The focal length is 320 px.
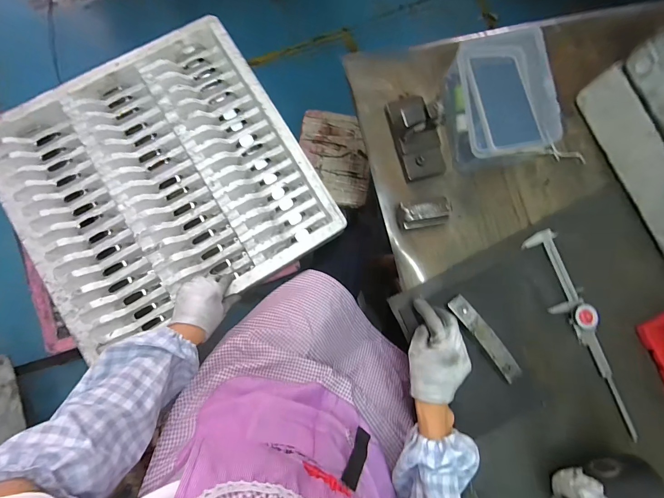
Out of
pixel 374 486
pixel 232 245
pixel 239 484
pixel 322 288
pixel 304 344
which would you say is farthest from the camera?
pixel 232 245

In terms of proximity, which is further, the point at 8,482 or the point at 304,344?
the point at 304,344

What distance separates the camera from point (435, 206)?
45.9cm

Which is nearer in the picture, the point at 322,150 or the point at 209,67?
the point at 209,67

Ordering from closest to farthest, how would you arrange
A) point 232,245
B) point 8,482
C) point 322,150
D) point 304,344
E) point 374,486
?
point 8,482, point 374,486, point 304,344, point 232,245, point 322,150

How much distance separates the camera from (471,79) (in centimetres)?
47.8

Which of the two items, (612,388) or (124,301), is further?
(124,301)

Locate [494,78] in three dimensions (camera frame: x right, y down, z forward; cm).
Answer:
(26.0, -27.3, 51.1)

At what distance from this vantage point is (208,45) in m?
0.72

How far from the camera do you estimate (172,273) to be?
61.7 cm

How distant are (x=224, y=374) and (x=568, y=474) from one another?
0.51 meters

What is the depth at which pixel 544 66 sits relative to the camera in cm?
44.5

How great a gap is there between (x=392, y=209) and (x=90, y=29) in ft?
5.70

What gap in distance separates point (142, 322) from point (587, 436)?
789 millimetres

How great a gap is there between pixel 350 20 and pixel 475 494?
1743 millimetres

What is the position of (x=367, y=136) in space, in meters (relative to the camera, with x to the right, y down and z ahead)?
(0.058, -0.183, 0.522)

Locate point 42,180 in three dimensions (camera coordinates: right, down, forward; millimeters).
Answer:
(-588, -139, 649)

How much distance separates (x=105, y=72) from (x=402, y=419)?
907mm

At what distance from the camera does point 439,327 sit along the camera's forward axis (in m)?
0.43

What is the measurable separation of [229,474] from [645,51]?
2.296 feet

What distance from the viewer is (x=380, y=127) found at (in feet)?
1.73

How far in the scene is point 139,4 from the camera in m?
1.46

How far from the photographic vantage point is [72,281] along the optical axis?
0.61m
